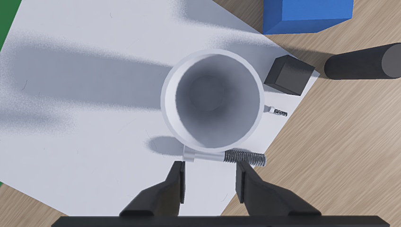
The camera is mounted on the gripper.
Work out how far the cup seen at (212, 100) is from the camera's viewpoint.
Depth: 21.8 centimeters.
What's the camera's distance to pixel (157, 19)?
Maybe 20.6 centimeters.
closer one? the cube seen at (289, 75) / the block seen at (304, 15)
That's the block.
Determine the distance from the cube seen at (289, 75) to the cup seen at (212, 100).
Just about 8.5 centimeters.
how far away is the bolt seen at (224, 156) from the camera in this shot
21.4 centimeters, roughly.
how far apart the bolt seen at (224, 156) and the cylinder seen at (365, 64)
Estimated: 15.9 centimeters.
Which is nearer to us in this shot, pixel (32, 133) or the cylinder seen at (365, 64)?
The cylinder seen at (365, 64), it seems.
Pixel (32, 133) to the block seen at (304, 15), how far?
Straight line: 32.4 centimeters.
